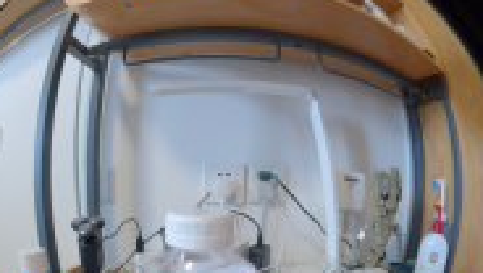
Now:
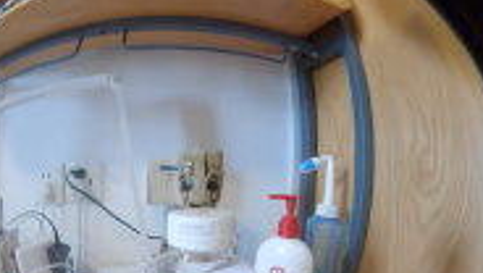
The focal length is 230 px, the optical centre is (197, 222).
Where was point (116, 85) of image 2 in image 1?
[313, 99]
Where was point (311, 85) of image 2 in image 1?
[416, 117]
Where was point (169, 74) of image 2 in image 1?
[331, 95]
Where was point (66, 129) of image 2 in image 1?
[245, 130]
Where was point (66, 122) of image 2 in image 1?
[244, 122]
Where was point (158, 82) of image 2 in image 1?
[325, 100]
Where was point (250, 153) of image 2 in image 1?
hidden
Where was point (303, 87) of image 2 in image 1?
[413, 119]
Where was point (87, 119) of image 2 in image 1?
[268, 123]
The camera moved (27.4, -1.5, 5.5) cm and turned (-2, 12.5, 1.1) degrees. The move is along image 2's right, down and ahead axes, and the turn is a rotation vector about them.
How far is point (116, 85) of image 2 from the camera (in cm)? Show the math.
In image 1: (313, 99)
Lens distortion: too large to triangulate
Depth by eye ~ 32.4 cm
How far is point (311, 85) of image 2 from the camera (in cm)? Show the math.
In image 1: (416, 117)
Lens distortion: too large to triangulate
Depth by eye ~ 39.2 cm
